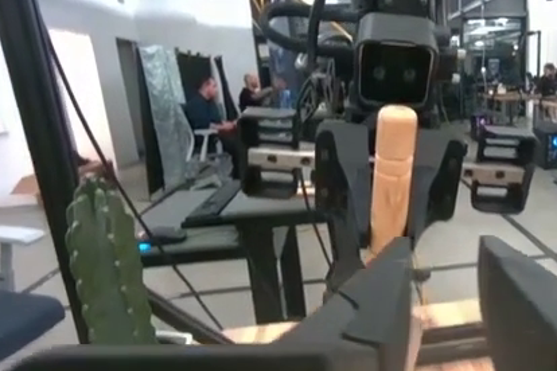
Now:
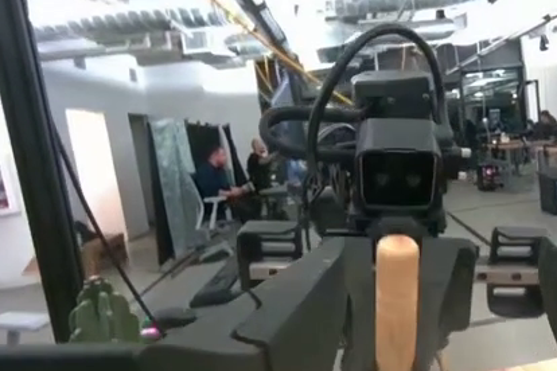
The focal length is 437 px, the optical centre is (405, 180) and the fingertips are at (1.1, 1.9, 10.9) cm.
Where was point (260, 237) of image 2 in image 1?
[257, 123]
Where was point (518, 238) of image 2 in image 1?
[505, 137]
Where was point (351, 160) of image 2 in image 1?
[350, 53]
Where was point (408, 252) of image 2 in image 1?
[407, 118]
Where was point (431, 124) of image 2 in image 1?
[429, 23]
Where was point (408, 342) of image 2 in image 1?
[402, 203]
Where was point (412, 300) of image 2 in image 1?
[408, 164]
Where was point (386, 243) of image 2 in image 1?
[387, 111]
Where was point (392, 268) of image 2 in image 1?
[392, 132]
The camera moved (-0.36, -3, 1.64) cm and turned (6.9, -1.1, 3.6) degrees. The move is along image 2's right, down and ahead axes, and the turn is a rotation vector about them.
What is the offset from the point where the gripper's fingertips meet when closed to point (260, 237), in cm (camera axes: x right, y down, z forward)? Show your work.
In image 1: (257, 123)
Lens distortion: small
Without the rotation = (257, 123) rotated by (-6.9, 1.1, -3.6) degrees = (266, 185)
Shift in y = 185 - 237 = -52 px
Pixels from centre = 185 - 180 = 5 px
Depth = (focal length × move down - pixels from centre × move ahead) / shift = (437 × (-3) - 5 × 1.64) / (-52) = (-1311 - 8.2) / (-52) = -1319.2 / (-52) = 25.4 cm
Right of the camera = (x - centre x) × depth / focal length = (260 - 405) × 25.4 / 437 = -8.4 cm
Down from the camera = (y - centre y) × depth / focal length = (237 - 180) × 25.4 / 437 = 3.3 cm
From the fingertips = (right, down, depth) - fingertips = (-8.4, 3.3, 25.4) - (1.1, 1.9, 10.9) = (-9.5, 1.4, 14.5) cm
Between the fingers? no
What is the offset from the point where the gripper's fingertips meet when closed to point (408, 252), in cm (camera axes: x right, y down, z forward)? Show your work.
In image 1: (407, 118)
Lens distortion: small
Without the rotation = (407, 118) rotated by (-6.9, 1.1, -3.6) degrees = (413, 171)
Shift in y = 171 - 252 = -81 px
Pixels from centre = 171 - 180 = -9 px
Depth = (focal length × move down - pixels from centre × move ahead) / shift = (437 × (-3) - (-9) × 1.64) / (-81) = (-1311 - (-14.76)) / (-81) = -1296.24 / (-81) = 16.0 cm
Right of the camera = (x - centre x) × depth / focal length = (408 - 405) × 16.0 / 437 = 0.1 cm
Down from the camera = (y - centre y) × depth / focal length = (252 - 180) × 16.0 / 437 = 2.6 cm
From the fingertips = (right, down, depth) - fingertips = (0.1, 2.6, 16.0) - (1.1, 1.9, 10.9) = (-1.0, 0.7, 5.1) cm
Between the fingers? no
